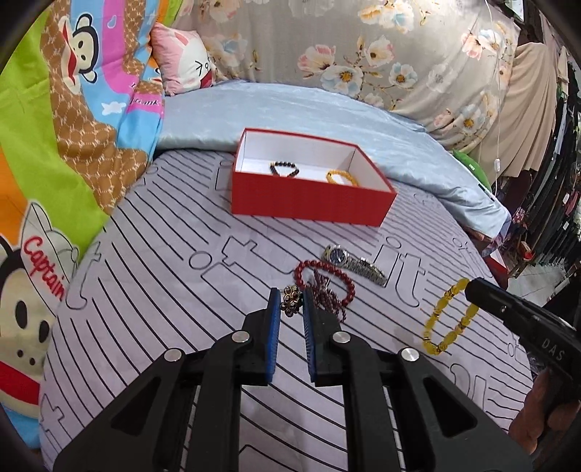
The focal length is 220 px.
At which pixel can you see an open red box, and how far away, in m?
(312, 207), 0.300 m

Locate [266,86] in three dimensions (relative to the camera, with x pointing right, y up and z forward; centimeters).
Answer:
(-11.4, 71.6, 89.8)

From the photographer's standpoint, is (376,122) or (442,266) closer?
(442,266)

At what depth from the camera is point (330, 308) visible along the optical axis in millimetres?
203

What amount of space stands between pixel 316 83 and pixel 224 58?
50.6 cm

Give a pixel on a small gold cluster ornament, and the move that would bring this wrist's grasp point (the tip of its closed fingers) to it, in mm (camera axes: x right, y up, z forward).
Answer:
(291, 304), offset (1, -4, -8)

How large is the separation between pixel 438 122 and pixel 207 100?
124.3 cm

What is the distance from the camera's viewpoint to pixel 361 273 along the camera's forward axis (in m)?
0.260

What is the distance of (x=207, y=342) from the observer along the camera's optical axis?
0.558ft

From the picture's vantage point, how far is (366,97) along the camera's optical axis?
1.035m

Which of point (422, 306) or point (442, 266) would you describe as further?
point (442, 266)

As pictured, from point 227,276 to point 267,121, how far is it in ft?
1.462

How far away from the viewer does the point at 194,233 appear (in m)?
0.256

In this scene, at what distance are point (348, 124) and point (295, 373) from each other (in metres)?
0.736

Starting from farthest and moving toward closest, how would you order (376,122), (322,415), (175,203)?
(376,122) > (175,203) > (322,415)

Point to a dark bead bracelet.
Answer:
(284, 169)

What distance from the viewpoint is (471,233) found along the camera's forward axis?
55.0 centimetres

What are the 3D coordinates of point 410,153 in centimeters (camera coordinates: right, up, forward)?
(39.8, 27.5, 63.1)

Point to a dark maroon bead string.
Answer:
(329, 298)

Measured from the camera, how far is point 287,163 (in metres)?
0.423

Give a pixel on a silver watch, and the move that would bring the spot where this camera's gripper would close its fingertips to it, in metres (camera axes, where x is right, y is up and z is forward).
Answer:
(354, 264), offset (0.078, 0.000, 0.132)

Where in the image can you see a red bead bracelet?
[325, 280]

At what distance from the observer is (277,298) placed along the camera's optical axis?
0.112 m
